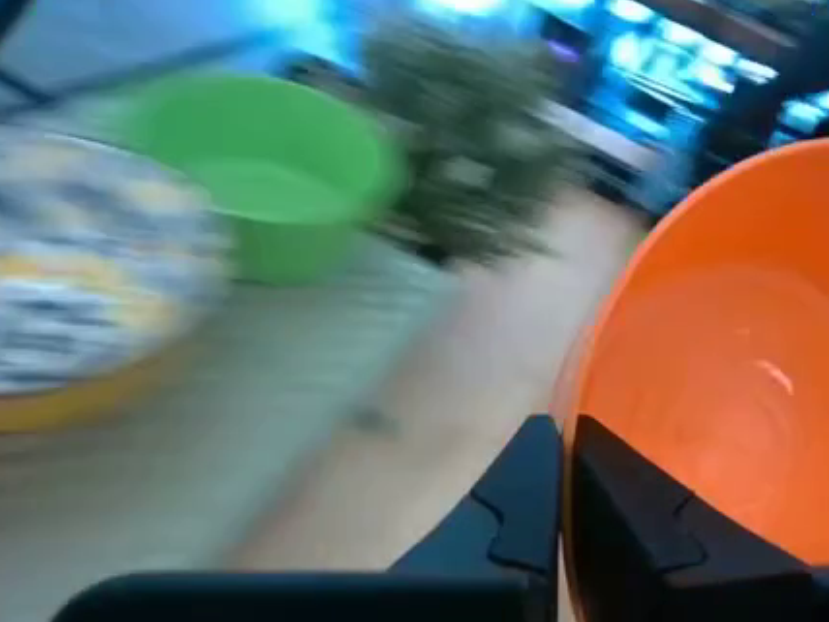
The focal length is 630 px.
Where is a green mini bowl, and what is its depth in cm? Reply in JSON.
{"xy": [293, 159], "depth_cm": 33.4}
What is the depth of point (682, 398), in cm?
14.4
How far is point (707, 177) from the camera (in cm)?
67.4
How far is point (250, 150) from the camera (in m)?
0.326
